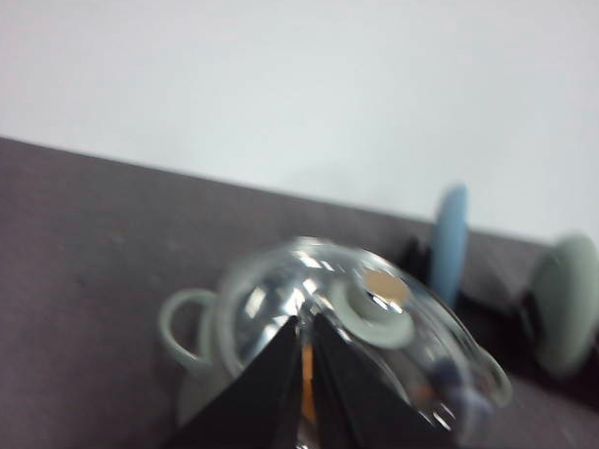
Operator: depth of pixel column 312, row 304
1. 22 centimetres
2. 45 centimetres
3. 64 centimetres
4. 32 centimetres
Robot: 2.
Operator: Determine whether pixel column 427, row 8 is positioned at a distance of less than 41 centimetres from the camera.
1. No
2. Yes
Robot: 1.
Operator: Pixel column 475, row 226 is less than 80 centimetres from camera, true?
1. Yes
2. No
Robot: 2.
Operator: Is pixel column 339, row 346 less than 6 centimetres from the camera?
1. No
2. Yes
Robot: 1.
Operator: How far away does pixel column 477, row 77 sit from the point where this was shot?
1. 21 centimetres
2. 77 centimetres
3. 40 centimetres
4. 147 centimetres
Robot: 2.
Operator: Pixel column 36, row 237 from pixel column 427, row 8, distance?
1. 227 centimetres
2. 64 centimetres
3. 120 centimetres
Robot: 2.
Operator: How far away does pixel column 296, row 12 sit from the point where this was shot?
1. 38 centimetres
2. 65 centimetres
3. 22 centimetres
Robot: 2.
Operator: Give the depth of pixel column 36, row 237 relative to the camera.
1. 78 centimetres
2. 113 centimetres
3. 54 centimetres
Robot: 3.
